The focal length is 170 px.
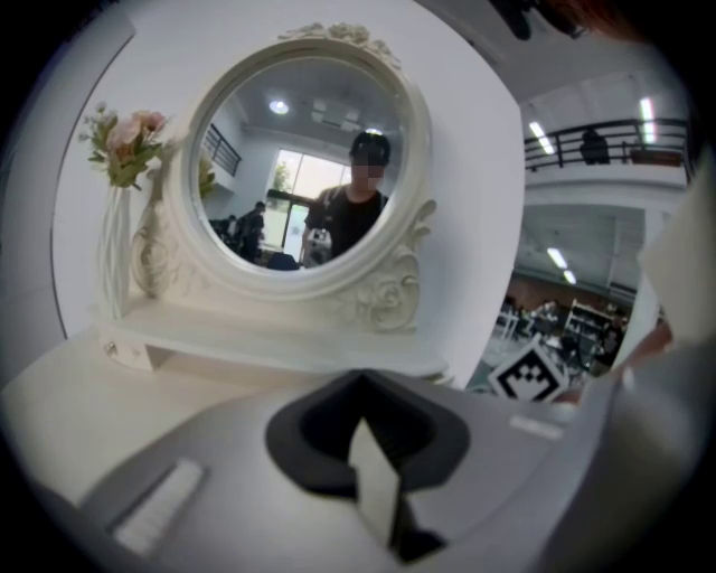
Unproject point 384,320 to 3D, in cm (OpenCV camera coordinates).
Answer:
(5.6, 7.5, 37.5)

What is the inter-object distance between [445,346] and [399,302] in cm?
30.2

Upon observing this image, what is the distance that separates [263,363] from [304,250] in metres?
0.220

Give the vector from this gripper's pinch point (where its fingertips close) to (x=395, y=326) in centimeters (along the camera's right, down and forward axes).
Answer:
(7.6, 3.7, 27.2)

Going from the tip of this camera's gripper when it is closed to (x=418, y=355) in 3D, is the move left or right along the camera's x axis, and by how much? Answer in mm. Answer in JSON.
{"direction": "right", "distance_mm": 114}

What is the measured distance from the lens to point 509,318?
3974 millimetres

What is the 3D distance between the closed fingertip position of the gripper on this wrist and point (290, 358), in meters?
0.176

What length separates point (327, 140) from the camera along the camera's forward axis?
29.2 cm

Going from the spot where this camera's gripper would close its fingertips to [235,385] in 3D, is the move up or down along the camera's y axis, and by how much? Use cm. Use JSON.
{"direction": "down", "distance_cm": 12.2}

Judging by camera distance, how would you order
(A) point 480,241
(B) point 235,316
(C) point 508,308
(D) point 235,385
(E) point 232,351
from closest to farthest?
(E) point 232,351 → (D) point 235,385 → (B) point 235,316 → (A) point 480,241 → (C) point 508,308

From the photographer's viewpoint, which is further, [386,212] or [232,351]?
[386,212]

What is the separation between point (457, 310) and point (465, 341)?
0.165 m

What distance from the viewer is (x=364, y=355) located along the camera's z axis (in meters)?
0.290

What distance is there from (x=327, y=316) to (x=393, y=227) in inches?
8.67

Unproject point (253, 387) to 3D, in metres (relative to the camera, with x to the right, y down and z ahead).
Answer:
(-0.187, 0.178, 0.243)

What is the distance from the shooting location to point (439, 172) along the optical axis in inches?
14.26

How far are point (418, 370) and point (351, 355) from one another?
120mm

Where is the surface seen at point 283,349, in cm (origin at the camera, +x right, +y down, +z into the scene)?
(-12.3, 10.1, 25.1)

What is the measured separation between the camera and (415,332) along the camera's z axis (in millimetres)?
416

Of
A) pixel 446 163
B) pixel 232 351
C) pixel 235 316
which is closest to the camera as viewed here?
pixel 232 351

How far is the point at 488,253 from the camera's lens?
0.478 meters

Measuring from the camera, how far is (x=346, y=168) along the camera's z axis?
312 mm

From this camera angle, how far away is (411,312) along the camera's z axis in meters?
0.387

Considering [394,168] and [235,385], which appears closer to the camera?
[235,385]

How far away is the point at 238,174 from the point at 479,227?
64.8 centimetres

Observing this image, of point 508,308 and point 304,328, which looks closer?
point 304,328

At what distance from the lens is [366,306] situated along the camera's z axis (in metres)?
0.351
